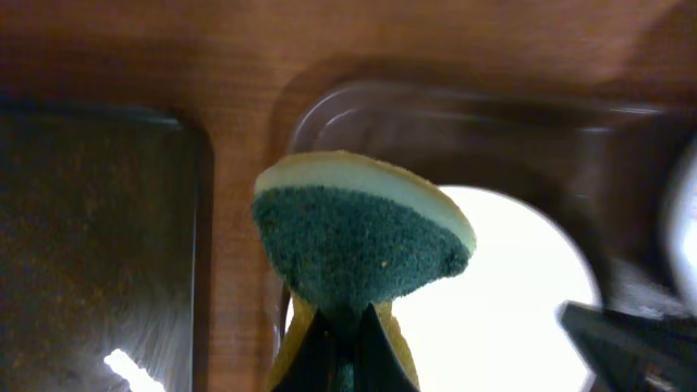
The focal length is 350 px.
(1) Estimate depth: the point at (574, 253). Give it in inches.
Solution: It's about 8.4 in away.
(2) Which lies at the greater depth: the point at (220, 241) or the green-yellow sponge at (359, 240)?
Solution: My answer is the point at (220, 241).
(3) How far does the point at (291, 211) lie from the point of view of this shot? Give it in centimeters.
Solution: Depth: 7.9 cm.
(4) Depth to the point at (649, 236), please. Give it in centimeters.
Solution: About 22.5 cm from the camera.
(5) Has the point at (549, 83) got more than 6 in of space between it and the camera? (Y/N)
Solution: Y
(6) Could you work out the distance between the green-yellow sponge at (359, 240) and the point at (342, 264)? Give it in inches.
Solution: 0.3 in or so.
